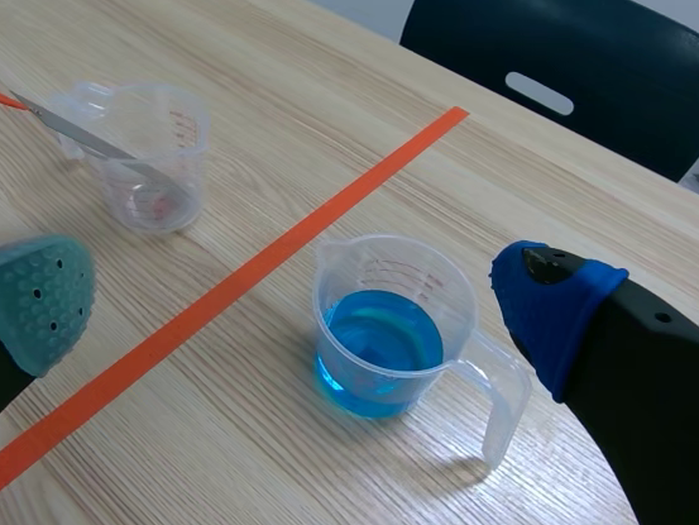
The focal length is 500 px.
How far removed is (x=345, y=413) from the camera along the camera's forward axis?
0.326 metres

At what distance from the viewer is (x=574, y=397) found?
95 millimetres

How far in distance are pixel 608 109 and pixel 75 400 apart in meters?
0.699

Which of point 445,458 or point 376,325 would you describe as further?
point 376,325

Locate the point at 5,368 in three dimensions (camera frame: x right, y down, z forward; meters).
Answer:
(-0.067, 0.021, 0.095)

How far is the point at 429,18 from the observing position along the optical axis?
2.412 feet

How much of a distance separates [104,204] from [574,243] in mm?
412

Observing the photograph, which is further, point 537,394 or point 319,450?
point 537,394

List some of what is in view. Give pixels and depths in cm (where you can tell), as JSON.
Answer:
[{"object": "blue beaker", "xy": [389, 325]}, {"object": "spatula", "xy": [81, 133], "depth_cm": 32.4}]

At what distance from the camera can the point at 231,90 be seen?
526mm

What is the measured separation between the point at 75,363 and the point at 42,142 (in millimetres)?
237

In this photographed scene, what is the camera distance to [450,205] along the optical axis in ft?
1.506

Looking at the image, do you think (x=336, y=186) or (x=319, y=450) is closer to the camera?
(x=319, y=450)

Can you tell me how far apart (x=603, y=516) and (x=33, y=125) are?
0.555m

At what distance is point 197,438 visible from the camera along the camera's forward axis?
0.994 feet

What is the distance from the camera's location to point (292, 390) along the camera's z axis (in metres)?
0.330

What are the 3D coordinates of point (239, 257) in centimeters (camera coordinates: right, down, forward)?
(-8.7, -0.4, 39.1)

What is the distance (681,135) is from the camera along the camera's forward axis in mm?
607
